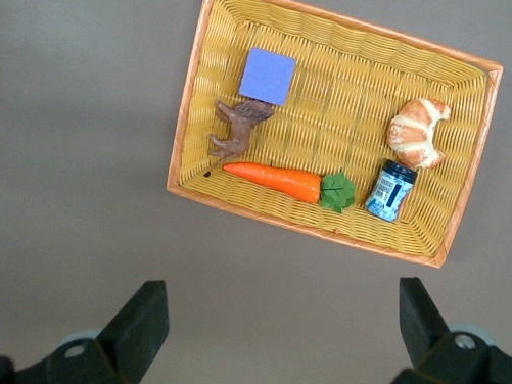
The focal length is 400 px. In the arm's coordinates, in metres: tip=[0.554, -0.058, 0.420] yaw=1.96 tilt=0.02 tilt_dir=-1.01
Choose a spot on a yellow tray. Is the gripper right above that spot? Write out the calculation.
Yellow tray: at (458, 200)
Spot straight below the gripper: (306, 147)
Offset right in the image ≈ 0.204 m
Offset up in the image ≈ -0.067 m
Image right, in the arm's axes = (cos(yaw), sin(yaw)) = (cos(1.96), sin(1.96)) = (-0.379, 0.925)
Image up, in the arm's axes = (-sin(yaw), cos(yaw)) = (-0.925, -0.379)
Move = offset right * image right + offset up * image up = 0.204 * (-0.379, 0.925) + (-0.067) * (-0.925, -0.379) = (-0.015, 0.214) m
New position = tip + move = (0.554, -0.058) + (-0.015, 0.214) = (0.539, 0.156) m
Distance to move = sqrt((-0.015)^2 + 0.214^2) = 0.215 m
Lined up (within 0.02 m)? 0.215 >= 0.02, so no
